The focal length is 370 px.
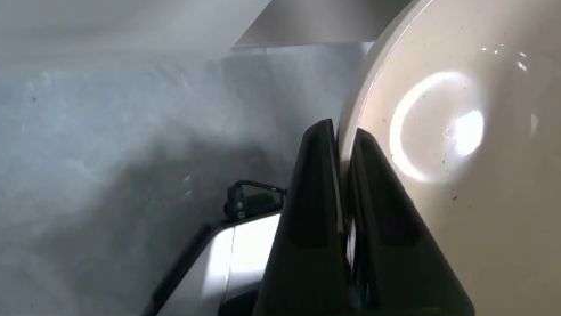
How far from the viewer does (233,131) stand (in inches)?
29.84

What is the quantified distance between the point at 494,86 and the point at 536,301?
0.299ft

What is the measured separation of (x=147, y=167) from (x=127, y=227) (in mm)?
115

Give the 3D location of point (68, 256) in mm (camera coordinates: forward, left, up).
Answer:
(669, 362, -169)

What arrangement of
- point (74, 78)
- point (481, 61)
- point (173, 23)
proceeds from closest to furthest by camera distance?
point (481, 61) → point (173, 23) → point (74, 78)

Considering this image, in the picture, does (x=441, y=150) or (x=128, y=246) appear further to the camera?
(x=128, y=246)

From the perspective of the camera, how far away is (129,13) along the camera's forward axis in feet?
1.185

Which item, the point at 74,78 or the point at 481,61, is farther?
the point at 74,78

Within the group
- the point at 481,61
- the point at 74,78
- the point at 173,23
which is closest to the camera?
the point at 481,61

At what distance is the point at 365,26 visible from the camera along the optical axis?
0.718 m

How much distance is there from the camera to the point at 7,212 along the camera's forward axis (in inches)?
24.90

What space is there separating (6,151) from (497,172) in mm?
710

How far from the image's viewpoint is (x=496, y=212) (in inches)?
6.30

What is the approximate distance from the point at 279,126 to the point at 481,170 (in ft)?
2.095

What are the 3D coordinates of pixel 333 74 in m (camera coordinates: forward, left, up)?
(0.822, -0.120, 0.186)

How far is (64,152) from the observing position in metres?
0.656

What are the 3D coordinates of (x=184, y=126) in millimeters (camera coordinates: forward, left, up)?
(725, 182, 61)

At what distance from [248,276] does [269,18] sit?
0.424m

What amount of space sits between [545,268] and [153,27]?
41.2 centimetres

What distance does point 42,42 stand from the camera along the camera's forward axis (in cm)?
40.5

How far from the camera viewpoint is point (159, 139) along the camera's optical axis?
71.0cm

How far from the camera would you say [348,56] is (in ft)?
2.726

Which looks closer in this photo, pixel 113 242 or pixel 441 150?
pixel 441 150
